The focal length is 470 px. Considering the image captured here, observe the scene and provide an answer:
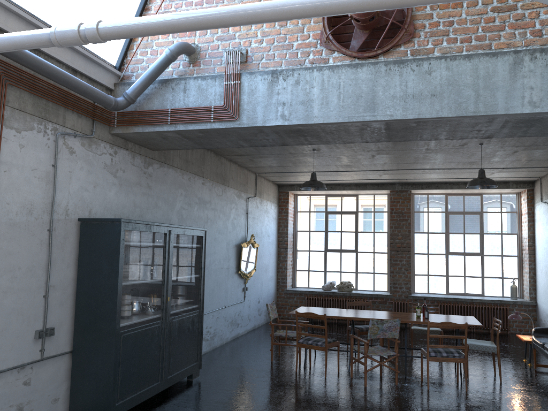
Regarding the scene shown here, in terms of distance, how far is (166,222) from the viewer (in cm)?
756

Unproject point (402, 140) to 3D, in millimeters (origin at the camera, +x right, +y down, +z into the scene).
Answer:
(1654, -836, 6100)

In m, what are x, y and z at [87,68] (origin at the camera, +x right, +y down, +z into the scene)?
(-2.22, -1.63, 5.65)

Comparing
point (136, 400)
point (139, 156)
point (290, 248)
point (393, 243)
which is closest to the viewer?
point (136, 400)

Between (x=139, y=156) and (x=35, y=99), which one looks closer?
(x=35, y=99)

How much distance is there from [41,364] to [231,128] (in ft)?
10.9

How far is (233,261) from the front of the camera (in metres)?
10.4

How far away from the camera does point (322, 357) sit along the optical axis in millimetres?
8833

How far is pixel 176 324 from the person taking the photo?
6.64 m

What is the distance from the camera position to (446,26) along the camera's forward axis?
5186mm

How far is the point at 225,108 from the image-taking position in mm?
5664

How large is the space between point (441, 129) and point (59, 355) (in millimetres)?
4997

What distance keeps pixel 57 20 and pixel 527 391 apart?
791 centimetres

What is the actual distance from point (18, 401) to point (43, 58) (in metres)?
3.51

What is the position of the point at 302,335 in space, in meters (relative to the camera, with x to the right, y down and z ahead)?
(0.47, 2.12, 7.76)

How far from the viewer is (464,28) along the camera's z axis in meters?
5.13

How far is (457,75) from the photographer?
500 cm

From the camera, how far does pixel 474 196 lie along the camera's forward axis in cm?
1336

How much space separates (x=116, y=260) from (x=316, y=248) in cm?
968

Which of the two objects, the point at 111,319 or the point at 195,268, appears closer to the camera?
the point at 111,319

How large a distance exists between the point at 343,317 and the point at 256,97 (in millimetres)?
4171

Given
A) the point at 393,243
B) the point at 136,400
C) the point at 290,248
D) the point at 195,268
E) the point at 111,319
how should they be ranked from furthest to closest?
the point at 290,248 → the point at 393,243 → the point at 195,268 → the point at 136,400 → the point at 111,319

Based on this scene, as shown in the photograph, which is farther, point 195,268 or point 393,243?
point 393,243
